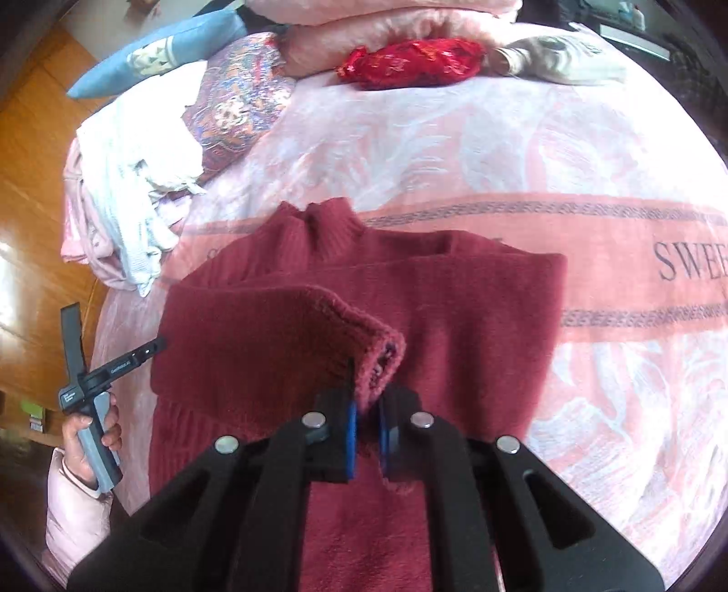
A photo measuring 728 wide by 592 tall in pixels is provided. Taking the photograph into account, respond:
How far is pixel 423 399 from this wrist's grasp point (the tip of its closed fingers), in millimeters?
74

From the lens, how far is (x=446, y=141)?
291 millimetres

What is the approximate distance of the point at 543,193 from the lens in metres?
0.22

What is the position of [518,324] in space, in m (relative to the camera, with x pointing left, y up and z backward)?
(-0.102, -0.017, -0.168)

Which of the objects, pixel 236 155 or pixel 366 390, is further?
pixel 236 155

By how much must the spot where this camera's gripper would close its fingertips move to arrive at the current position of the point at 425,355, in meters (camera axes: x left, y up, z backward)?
(-0.039, -0.003, -0.060)

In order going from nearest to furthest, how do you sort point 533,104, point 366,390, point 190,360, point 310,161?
point 366,390, point 190,360, point 533,104, point 310,161

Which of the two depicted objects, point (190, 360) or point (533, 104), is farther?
point (533, 104)

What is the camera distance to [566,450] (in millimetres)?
141

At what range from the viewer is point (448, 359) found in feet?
0.61

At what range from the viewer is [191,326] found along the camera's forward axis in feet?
0.74

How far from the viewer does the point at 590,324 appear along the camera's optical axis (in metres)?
0.17

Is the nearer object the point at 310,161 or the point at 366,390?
the point at 366,390

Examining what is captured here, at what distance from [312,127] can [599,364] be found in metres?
0.53

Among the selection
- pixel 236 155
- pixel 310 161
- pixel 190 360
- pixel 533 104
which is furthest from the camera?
pixel 236 155

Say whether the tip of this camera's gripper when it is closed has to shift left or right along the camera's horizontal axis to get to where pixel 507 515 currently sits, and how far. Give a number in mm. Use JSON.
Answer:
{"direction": "right", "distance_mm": 32}

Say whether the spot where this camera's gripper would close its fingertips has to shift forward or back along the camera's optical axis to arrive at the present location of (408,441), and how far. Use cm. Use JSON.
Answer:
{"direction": "back", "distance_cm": 5.6}

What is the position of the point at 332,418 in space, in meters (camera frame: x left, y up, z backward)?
(0.010, -0.035, -0.077)

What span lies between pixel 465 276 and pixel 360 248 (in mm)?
107

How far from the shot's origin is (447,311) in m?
0.20

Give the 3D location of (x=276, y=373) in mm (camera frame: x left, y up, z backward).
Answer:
(53, -43, -154)

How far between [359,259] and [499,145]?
21.3 centimetres

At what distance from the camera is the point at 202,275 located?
1.152 ft

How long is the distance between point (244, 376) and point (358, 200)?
0.23 metres

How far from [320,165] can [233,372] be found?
312 mm

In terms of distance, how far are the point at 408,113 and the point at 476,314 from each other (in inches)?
12.94

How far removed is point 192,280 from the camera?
0.36 meters
